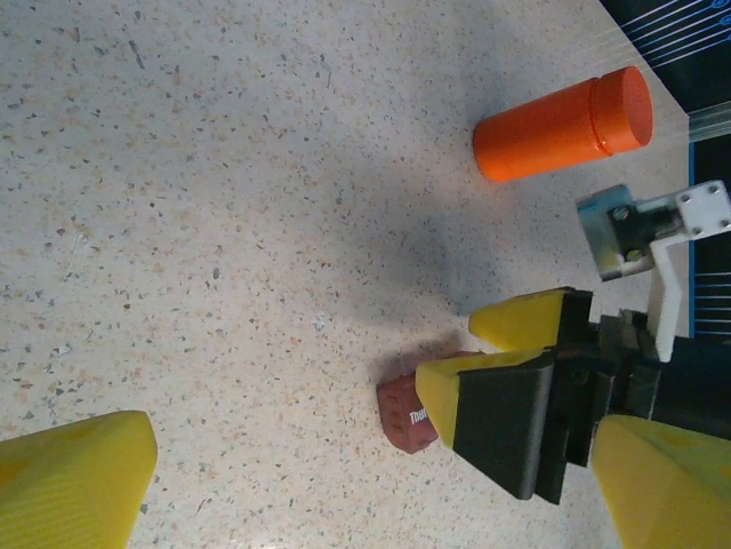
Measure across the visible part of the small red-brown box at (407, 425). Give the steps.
Physical span: about 4.2 cm
Endpoints: (392, 381), (417, 451)
Span in the image = sqrt((417 - 392)^2 + (451 - 381)^2) = 74 px
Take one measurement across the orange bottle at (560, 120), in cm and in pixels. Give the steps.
Physical span: about 4.9 cm
Endpoints: (552, 94), (574, 163)
Span in the image = sqrt((574 - 552)^2 + (163 - 94)^2) = 72 px
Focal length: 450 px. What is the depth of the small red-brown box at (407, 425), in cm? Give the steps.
Distance from the camera = focal length * physical span / span in the image = 450 * 4.2 / 74 = 25.5 cm
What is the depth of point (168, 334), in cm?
19.7
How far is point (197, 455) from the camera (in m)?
0.202
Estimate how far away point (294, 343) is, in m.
0.237
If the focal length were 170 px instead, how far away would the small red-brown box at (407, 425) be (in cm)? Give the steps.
Distance from the camera = focal length * physical span / span in the image = 170 * 4.2 / 74 = 9.6 cm
